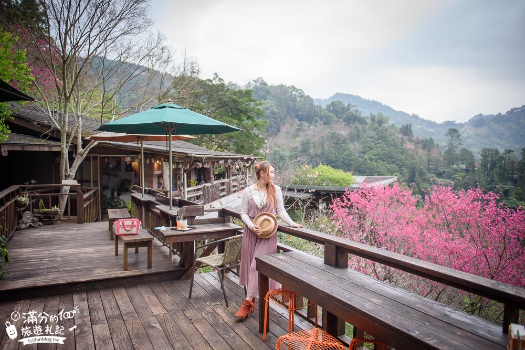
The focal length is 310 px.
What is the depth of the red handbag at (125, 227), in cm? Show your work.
Edge pixels: (113, 223), (140, 222)
Physical span ≈ 38.7 cm
Apparent span = sqrt((140 - 113)^2 + (223 - 222)^2) = 27 px
Distance from the camera = focal length * physical span / apparent span = 310 * 38.7 / 27 = 444.3 cm
